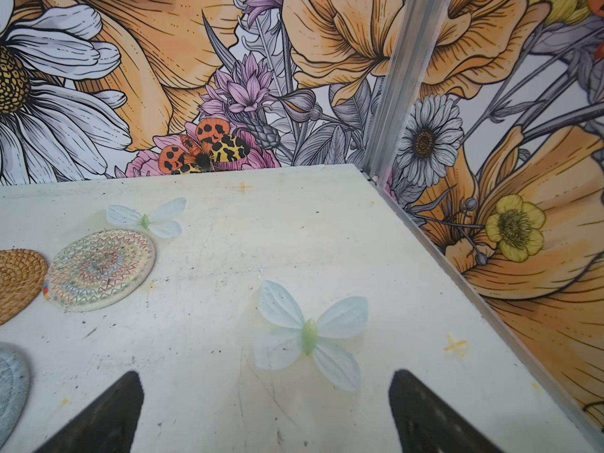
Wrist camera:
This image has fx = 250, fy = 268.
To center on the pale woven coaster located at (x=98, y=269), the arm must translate left.
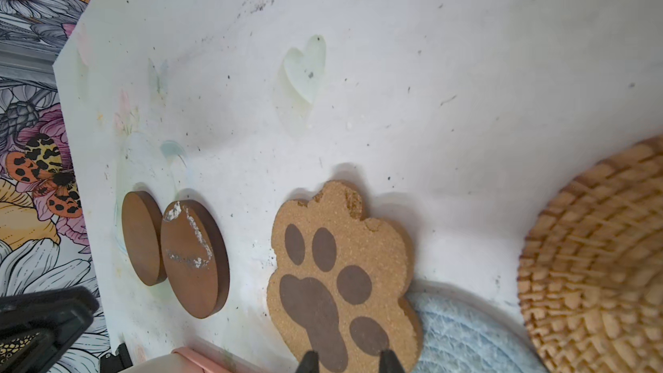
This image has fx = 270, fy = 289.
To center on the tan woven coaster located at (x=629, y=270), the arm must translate right.
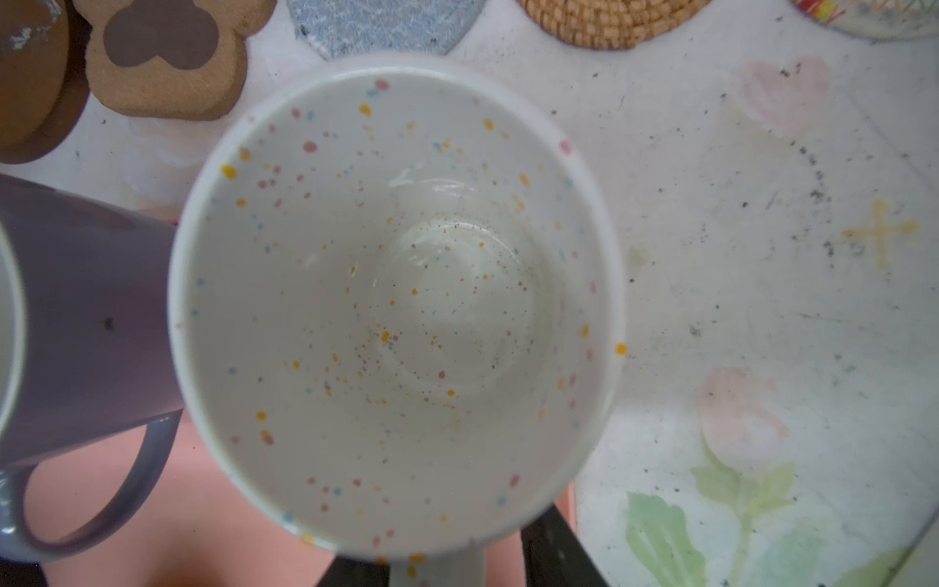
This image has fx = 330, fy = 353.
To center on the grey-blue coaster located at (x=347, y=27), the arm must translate left.
